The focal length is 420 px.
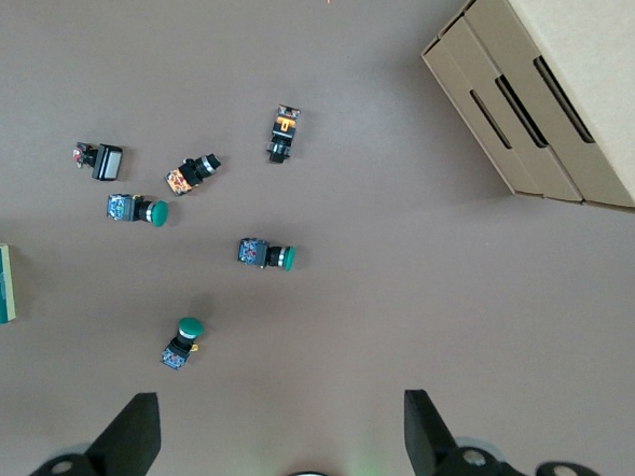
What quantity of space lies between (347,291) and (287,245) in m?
0.117

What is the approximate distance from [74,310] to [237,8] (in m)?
0.518

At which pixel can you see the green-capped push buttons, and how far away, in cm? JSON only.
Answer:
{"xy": [278, 255], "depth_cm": 60.5}

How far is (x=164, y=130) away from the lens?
0.600 m

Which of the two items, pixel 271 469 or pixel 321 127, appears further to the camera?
pixel 271 469

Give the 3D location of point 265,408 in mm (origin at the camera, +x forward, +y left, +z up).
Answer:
(679, 85, -282)

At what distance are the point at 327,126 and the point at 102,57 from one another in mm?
331

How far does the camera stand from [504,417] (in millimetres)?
677

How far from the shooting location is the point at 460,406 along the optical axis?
2.213ft

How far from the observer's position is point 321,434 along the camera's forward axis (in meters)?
0.686

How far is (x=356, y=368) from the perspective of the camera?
665 millimetres

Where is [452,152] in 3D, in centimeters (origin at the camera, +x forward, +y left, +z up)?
(60.3, -19.3, 12.3)

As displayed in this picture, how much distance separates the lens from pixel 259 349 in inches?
25.98

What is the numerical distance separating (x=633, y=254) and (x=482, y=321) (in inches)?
9.51

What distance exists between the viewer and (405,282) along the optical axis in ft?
2.095

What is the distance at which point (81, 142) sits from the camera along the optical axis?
60.4 cm

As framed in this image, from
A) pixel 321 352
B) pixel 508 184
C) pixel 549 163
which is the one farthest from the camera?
pixel 321 352

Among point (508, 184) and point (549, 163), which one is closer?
point (549, 163)
